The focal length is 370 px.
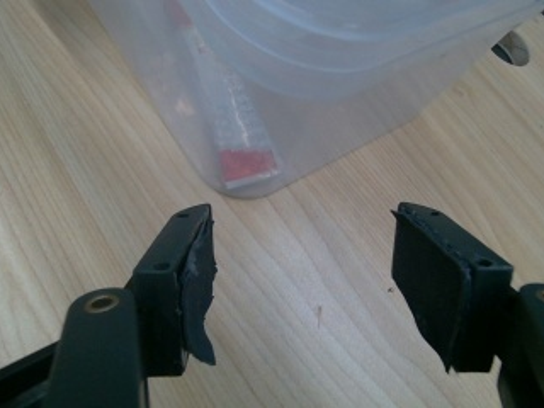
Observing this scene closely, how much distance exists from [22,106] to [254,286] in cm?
14.1

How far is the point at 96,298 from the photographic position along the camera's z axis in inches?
2.62

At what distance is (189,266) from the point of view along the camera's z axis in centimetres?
7.8

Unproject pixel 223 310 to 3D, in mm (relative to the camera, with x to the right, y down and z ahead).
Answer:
(-22, 48, 166)

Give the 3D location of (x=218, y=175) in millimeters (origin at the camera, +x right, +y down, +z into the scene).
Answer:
(-27, -14, 189)

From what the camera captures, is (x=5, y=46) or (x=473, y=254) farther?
(x=5, y=46)

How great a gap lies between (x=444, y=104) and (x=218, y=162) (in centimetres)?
17.6

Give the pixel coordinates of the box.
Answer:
(315, 77)

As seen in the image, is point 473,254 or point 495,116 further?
point 495,116

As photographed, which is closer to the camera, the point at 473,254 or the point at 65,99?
the point at 473,254

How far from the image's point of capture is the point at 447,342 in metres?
0.075

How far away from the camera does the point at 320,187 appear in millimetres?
207

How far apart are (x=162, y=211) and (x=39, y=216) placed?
0.168 ft

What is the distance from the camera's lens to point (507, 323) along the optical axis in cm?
6.8

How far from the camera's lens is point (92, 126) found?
0.601ft

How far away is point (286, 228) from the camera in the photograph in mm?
191

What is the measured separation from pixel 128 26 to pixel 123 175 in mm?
95

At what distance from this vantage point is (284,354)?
0.166m
